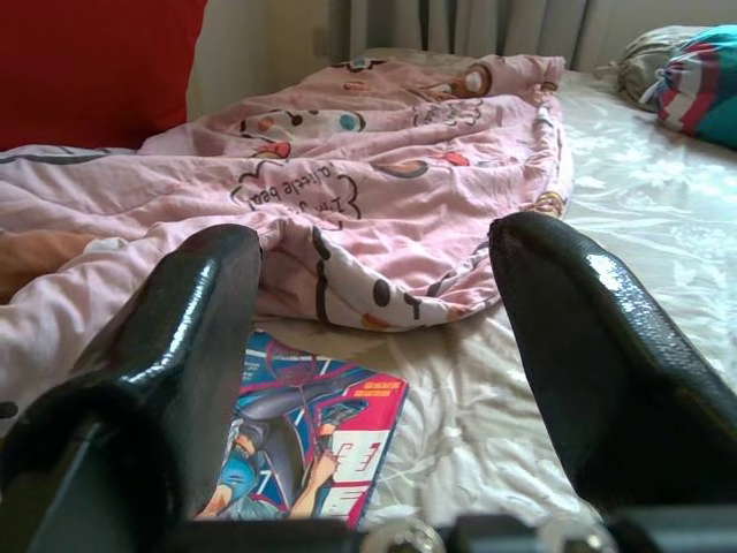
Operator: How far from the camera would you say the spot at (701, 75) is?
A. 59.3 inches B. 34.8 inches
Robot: B
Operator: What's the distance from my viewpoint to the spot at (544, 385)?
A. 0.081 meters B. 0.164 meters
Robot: A
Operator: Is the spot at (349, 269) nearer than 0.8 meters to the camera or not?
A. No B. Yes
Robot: B
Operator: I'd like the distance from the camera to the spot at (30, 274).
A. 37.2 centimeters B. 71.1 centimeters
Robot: A
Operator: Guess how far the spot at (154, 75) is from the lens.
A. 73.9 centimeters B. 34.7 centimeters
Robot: A
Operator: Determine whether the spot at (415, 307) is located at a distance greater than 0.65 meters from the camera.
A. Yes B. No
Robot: B
